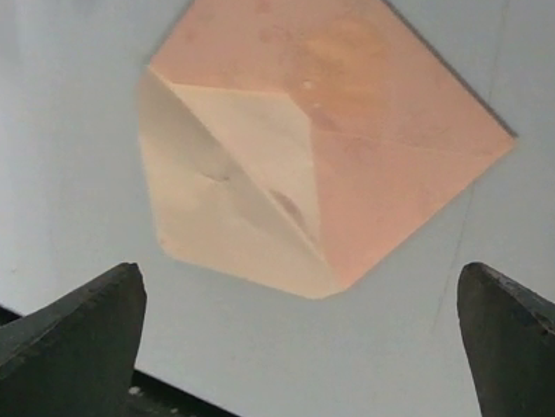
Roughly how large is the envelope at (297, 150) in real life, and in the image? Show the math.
True span ~ 16.1 cm
Edges: (177, 23), (393, 250)
Span in the image = sqrt((393 - 177)**2 + (250 - 23)**2) = 313 px
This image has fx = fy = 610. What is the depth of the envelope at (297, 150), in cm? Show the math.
Depth = focal length * true span / span in the image = 610 * 16.1 / 313 = 31.4 cm
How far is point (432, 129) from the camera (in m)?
0.27
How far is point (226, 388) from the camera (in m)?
0.36
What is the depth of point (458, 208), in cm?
27.5
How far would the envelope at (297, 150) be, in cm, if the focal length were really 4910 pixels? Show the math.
Depth = focal length * true span / span in the image = 4910 * 16.1 / 313 = 252.6 cm
